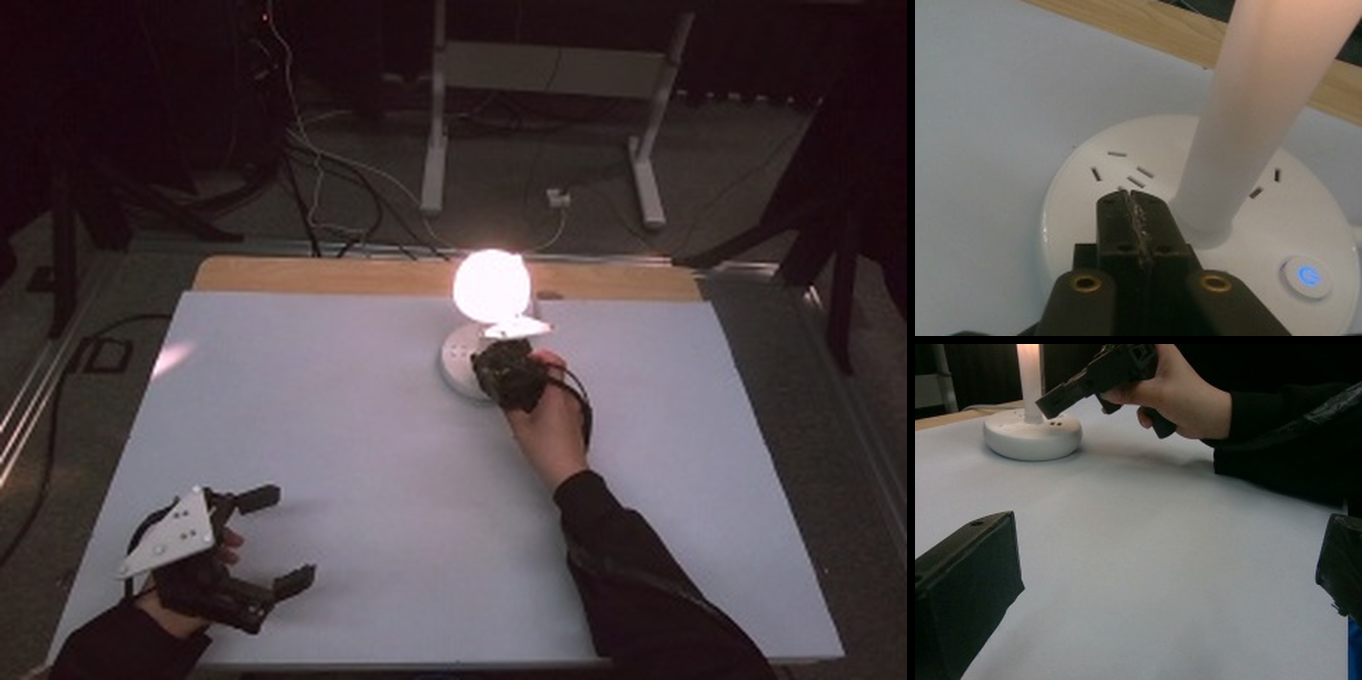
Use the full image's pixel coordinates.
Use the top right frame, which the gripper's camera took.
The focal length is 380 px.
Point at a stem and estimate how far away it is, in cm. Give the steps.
Position in the image: (1253, 107)
Endpoints: (1212, 76), (1291, 125)
Size in pixels = sqrt((1291 - 1212)^2 + (125 - 76)^2) = 93 px
True size: about 2.1 cm
Depth = focal length * true size / size in pixels = 380 * 2.1 / 93 = 8.6 cm
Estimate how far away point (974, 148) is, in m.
0.195
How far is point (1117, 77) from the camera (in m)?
0.232
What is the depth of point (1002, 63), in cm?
23.6
